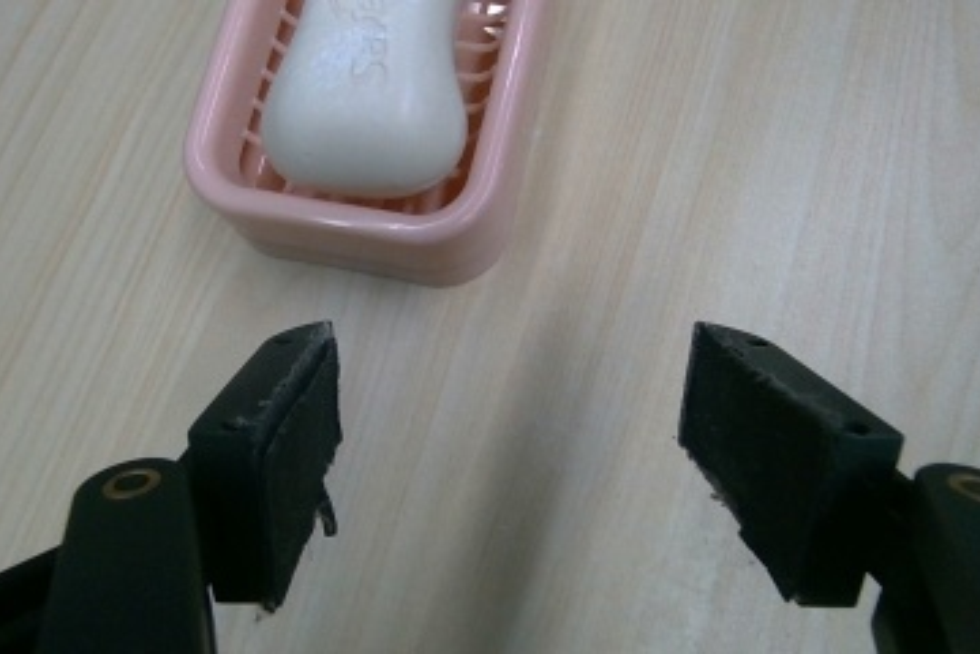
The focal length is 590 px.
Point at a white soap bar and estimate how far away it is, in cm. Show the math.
Location: (366, 118)
Opposite edges: (268, 98), (461, 98)
Span in pixels = 461 - 268 = 193 px
True span: about 4.6 cm
Distance from the camera = focal length * true span / span in pixels = 590 * 4.6 / 193 = 14.1 cm
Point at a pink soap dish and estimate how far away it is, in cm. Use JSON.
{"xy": [428, 238], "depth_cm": 14.2}
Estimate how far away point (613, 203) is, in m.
0.170
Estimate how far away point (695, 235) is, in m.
0.166
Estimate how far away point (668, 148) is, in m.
0.171
